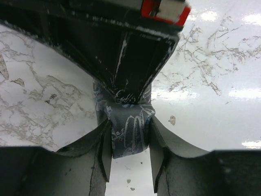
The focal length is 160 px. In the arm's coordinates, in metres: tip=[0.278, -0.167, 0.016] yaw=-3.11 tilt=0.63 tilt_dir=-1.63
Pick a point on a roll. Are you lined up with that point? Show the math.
Roll: pixel (127, 139)
Going straight down, the gripper lands at: (131, 118)
Gap right in the image ≈ -0.004 m
Gap up in the image ≈ -0.007 m
Image right, in the arm's axes = (cos(yaw), sin(yaw)) = (cos(-3.11), sin(-3.11)) = (-1.000, -0.032)
Image up, in the arm's axes = (-sin(yaw), cos(yaw)) = (0.032, -1.000)
Move = gap right × image right + gap up × image up = -0.004 × (-1.000, -0.032) + (-0.007) × (0.032, -1.000) = (0.004, 0.007) m
Target = tip + move = (0.278, -0.167) + (0.004, 0.007) = (0.282, -0.160) m
Length of the move = √(0.004² + 0.007²) = 0.008 m
Lined up (within 0.02 m)? 0.008 < 0.02, so yes
